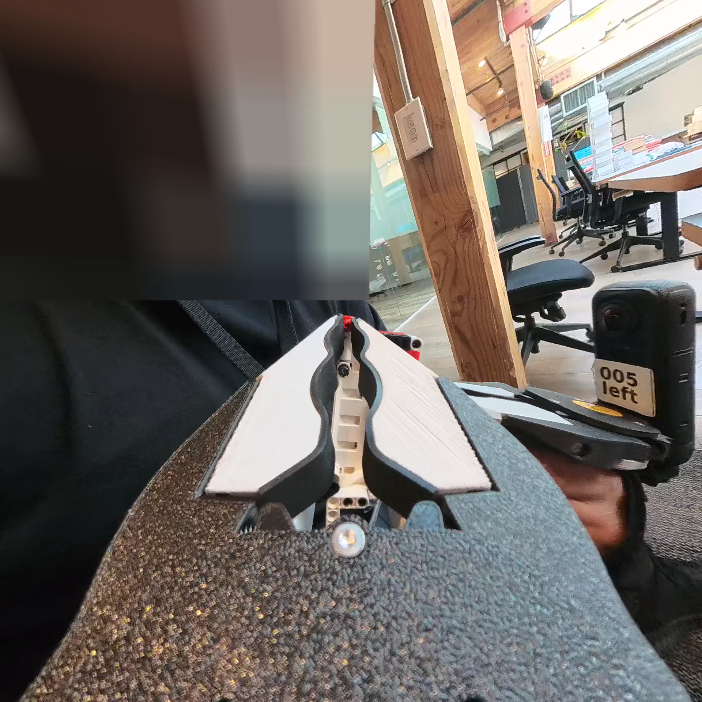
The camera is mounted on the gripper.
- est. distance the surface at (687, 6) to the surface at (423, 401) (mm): 8982
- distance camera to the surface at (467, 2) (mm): 3680
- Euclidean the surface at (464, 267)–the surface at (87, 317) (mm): 902
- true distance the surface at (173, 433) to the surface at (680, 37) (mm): 9066
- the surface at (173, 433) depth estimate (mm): 215
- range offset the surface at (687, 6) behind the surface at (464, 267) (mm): 3821
